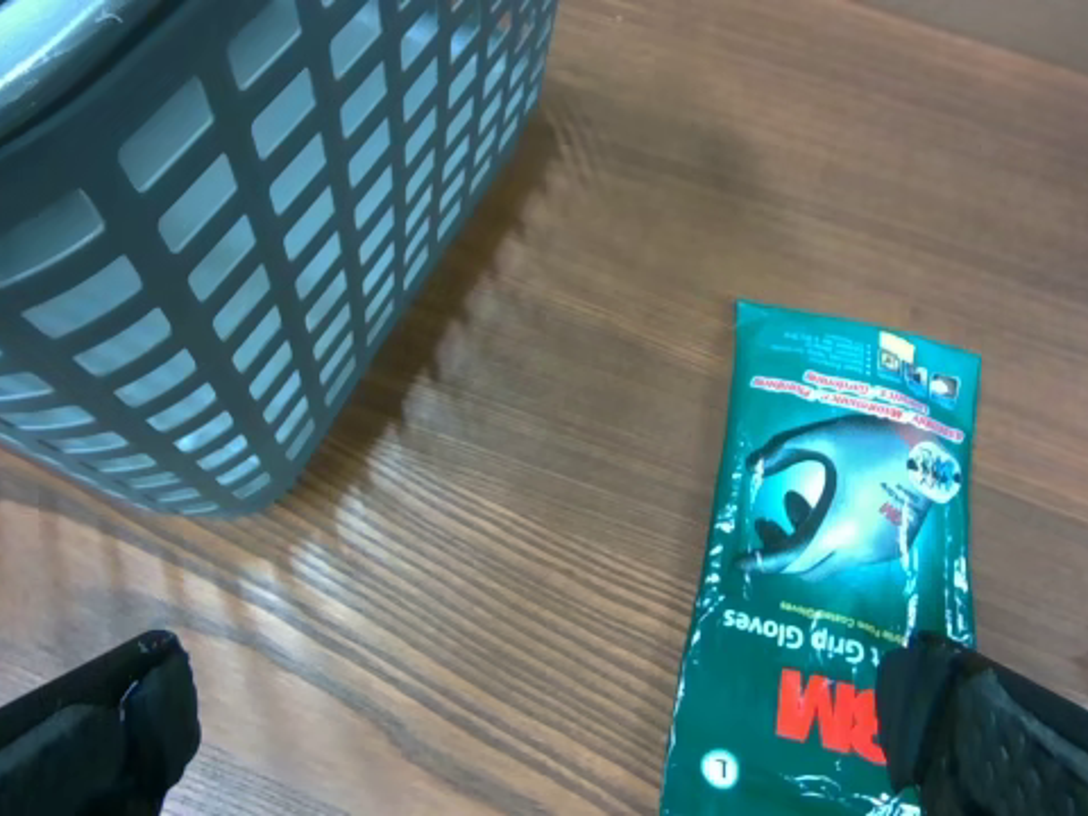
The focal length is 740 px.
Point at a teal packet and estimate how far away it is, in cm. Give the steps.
Pixel: (835, 563)
Edge pixels: (706, 558), (971, 600)
Apparent size = √((971 - 706)² + (600 - 558)²) = 268 px
Physical size ≈ 12.9 cm
Depth = focal length × physical size / apparent size = 740 × 12.9 / 268 = 35.6 cm
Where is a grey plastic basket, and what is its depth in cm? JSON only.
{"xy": [130, 259], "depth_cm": 16.7}
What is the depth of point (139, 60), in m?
0.140
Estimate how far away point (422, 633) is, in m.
0.346
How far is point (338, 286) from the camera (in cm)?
28.4
